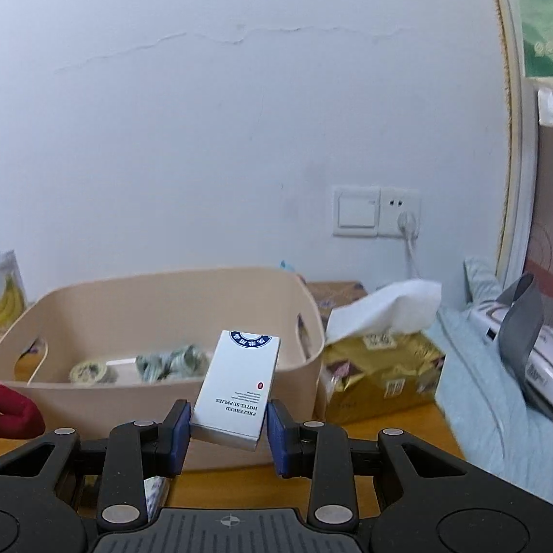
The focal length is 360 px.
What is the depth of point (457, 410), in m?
0.335
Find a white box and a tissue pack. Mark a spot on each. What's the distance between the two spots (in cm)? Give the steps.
White box: at (238, 387), depth: about 14.6 cm
Tissue pack: at (383, 368), depth: about 31.8 cm
Gap in the image plane: about 14.2 cm
Depth gap = 31.8 - 14.6 = 17.2 cm
Distance = sqrt(gap in the image plane^2 + depth gap^2) = sqrt(14.2^2 + 17.2^2) = 22.3 cm
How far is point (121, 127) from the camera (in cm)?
52.3
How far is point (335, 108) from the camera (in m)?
0.503
